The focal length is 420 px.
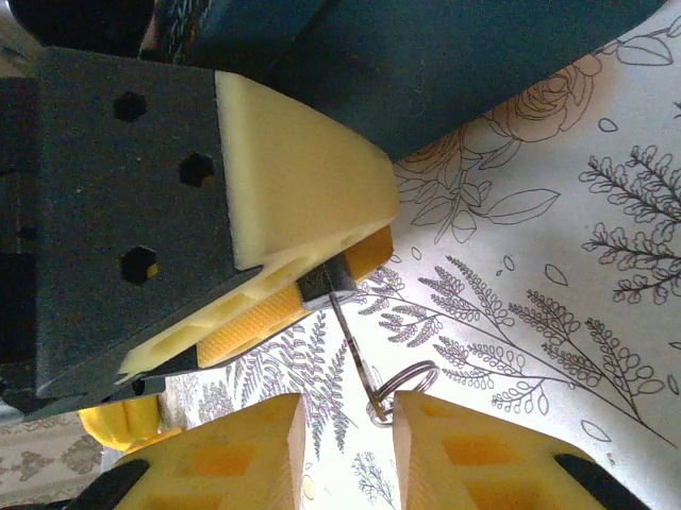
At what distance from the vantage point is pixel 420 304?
139 millimetres

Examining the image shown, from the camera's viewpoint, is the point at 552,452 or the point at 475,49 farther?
the point at 475,49

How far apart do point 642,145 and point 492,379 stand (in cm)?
6.9

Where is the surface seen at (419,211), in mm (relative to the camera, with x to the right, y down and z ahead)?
(26, -15, 141)

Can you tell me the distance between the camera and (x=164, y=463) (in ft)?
0.207

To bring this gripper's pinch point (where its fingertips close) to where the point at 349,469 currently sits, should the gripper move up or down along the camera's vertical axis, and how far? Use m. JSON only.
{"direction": "down", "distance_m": 0.050}

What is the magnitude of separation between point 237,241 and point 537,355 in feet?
0.274

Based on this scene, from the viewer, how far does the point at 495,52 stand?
8.9 cm

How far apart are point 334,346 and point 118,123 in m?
0.131

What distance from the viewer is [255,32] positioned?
2.91 inches

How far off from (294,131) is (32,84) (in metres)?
0.044

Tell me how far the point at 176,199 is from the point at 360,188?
36 millimetres

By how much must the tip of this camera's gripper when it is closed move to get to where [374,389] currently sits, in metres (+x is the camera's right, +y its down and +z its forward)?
(0.010, 0.015, 0.062)

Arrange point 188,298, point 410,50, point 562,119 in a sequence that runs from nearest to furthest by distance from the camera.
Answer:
point 188,298 → point 410,50 → point 562,119

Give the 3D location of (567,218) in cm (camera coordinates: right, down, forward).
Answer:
(5.5, -0.9, 10.2)

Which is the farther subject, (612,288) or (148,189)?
(612,288)

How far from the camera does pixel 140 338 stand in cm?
6.3

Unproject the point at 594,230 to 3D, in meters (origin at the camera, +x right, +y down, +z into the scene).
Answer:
(0.059, -0.006, 0.097)

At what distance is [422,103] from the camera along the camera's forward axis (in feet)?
0.338

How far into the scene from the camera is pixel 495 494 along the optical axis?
0.059 meters

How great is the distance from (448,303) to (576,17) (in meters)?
0.080

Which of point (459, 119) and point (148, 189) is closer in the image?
point (148, 189)

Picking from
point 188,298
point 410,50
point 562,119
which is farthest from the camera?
point 562,119

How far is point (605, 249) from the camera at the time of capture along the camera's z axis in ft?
0.311

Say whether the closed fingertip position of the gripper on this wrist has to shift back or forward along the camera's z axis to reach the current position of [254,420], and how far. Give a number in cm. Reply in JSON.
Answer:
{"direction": "back", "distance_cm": 1.7}

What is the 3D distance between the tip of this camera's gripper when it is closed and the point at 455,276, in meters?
0.056

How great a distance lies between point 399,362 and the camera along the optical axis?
146 millimetres
